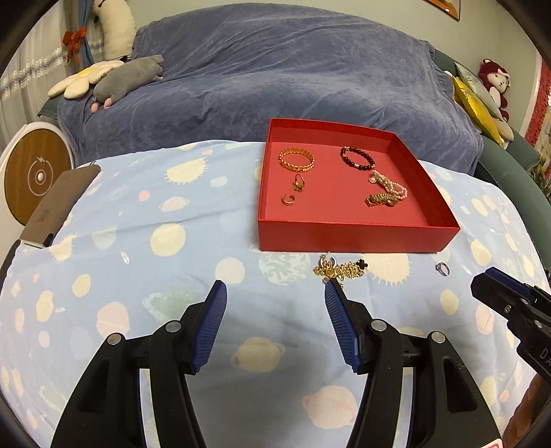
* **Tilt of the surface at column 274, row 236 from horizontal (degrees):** 88 deg
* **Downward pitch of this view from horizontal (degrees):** 50 deg
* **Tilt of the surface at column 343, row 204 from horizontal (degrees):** 2 deg
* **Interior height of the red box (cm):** 4.7 cm
